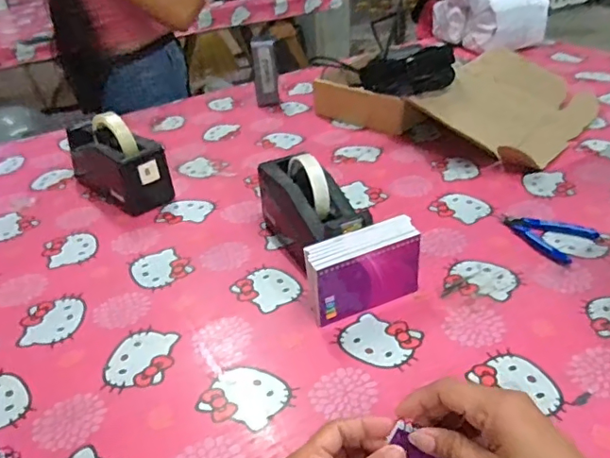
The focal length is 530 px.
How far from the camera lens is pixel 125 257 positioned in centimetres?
72.3

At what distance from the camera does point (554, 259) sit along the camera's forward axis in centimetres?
64.9

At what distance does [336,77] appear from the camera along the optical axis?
1.129 m

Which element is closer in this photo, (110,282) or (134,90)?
(110,282)

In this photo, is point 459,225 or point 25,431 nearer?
point 25,431

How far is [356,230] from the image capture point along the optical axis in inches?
23.14

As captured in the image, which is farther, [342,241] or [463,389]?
[342,241]

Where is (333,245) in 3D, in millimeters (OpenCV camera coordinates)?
(31, 19, 573)

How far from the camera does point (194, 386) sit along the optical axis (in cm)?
51.8

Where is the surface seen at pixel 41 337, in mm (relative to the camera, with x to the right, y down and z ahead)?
(-302, 125, 593)

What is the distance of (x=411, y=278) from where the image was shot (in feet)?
1.972

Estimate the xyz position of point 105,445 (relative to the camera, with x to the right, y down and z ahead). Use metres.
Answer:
(-0.186, 0.201, 0.469)

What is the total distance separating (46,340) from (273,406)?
0.284m

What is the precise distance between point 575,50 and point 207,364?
1.268 m

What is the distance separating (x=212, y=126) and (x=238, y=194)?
0.951 ft

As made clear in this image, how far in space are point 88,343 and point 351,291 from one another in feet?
1.017

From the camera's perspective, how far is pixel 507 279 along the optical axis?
2.051 feet

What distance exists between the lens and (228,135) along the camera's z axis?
1.050 m

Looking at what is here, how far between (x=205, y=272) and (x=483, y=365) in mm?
358

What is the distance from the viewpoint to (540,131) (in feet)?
3.181

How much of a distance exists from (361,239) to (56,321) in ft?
1.219

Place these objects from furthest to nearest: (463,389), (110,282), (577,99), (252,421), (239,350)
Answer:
(577,99) > (110,282) > (239,350) > (252,421) > (463,389)

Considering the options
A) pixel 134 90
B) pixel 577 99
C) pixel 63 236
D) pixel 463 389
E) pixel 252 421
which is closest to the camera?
pixel 463 389
